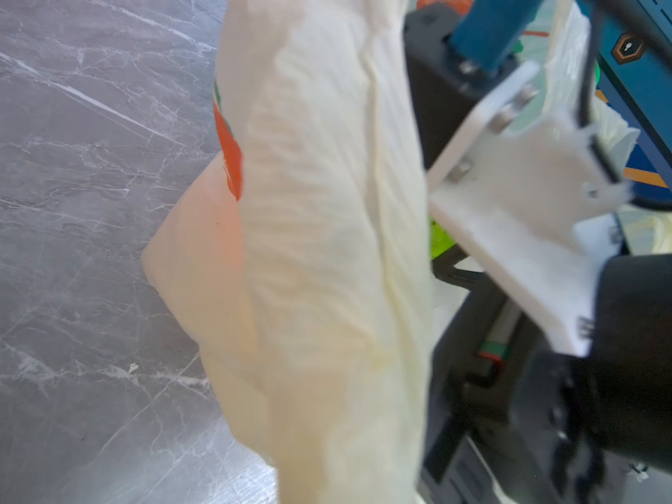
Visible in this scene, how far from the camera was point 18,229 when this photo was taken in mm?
242

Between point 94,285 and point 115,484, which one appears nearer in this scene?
point 115,484

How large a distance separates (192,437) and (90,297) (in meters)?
0.140

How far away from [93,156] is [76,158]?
0.013m

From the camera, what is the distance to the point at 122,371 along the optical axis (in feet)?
0.771

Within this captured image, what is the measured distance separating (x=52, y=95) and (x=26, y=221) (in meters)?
0.125

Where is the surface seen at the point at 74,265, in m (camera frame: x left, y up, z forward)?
(0.226, -0.011, 0.246)

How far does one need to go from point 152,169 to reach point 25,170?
9.9cm

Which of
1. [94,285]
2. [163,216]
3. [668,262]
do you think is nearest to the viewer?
[668,262]

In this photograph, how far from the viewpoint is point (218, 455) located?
9.38 inches

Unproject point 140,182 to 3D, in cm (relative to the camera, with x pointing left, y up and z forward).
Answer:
(19.3, 6.5, 28.0)

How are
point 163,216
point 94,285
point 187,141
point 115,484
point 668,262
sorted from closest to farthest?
point 668,262 → point 115,484 → point 94,285 → point 163,216 → point 187,141

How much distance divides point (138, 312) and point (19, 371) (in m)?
0.083

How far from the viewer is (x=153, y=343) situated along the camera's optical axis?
0.808 ft

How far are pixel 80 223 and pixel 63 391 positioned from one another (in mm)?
131

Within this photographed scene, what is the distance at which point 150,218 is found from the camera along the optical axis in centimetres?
27.4

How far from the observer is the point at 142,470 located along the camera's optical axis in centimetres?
22.2

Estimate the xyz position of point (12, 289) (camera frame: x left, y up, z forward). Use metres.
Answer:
(0.261, -0.028, 0.229)

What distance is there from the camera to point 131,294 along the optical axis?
0.826ft

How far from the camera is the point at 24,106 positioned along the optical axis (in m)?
0.269

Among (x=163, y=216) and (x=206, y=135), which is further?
(x=206, y=135)

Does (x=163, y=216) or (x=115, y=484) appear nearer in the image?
(x=115, y=484)

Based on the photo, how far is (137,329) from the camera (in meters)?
0.246
